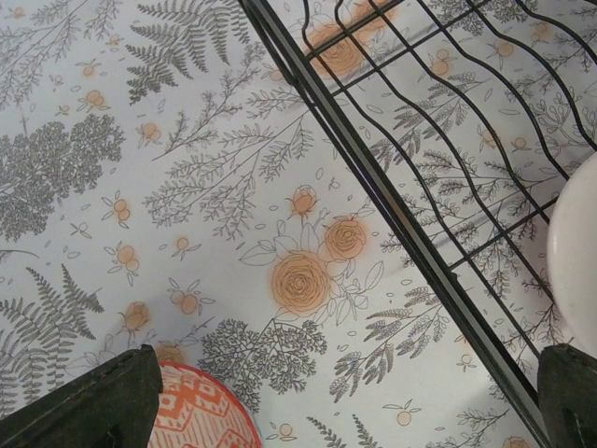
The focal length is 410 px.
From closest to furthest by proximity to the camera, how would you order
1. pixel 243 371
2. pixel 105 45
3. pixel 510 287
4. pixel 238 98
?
pixel 510 287
pixel 243 371
pixel 238 98
pixel 105 45

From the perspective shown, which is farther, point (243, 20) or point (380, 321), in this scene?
point (243, 20)

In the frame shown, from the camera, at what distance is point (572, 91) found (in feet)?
0.83

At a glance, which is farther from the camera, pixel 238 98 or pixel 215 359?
pixel 238 98

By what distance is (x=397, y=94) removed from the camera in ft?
0.91

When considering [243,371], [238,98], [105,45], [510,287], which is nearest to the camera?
[510,287]

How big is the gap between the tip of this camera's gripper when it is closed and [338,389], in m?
0.17

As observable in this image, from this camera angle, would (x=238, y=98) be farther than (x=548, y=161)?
Yes

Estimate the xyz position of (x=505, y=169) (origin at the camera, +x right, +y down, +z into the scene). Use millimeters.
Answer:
(136, -36, 253)

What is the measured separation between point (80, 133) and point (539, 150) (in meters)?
0.34

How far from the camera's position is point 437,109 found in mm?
271

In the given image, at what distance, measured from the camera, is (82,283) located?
0.30m

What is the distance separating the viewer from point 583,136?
0.808 feet

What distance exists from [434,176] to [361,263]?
76mm

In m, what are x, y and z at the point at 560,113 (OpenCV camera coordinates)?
(0.175, -0.074, 0.253)

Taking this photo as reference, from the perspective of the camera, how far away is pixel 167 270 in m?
0.29

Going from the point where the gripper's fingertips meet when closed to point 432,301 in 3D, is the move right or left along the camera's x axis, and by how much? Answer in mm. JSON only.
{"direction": "right", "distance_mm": 73}

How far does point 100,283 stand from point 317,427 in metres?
0.18

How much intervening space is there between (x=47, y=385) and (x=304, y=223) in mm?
207

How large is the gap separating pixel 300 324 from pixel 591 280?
0.17 meters

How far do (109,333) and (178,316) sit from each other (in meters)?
0.05

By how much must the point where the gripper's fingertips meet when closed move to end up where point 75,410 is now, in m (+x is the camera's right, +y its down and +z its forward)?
(-0.049, -0.003, -0.023)

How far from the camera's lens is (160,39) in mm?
332

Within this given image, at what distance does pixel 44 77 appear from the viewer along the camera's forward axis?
0.35m

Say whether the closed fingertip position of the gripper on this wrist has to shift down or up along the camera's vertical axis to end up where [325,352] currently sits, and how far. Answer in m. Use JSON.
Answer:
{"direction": "down", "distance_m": 0.047}

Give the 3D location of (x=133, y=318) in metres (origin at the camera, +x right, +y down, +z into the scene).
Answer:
(-0.111, 0.065, 0.287)

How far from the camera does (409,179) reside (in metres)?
0.27
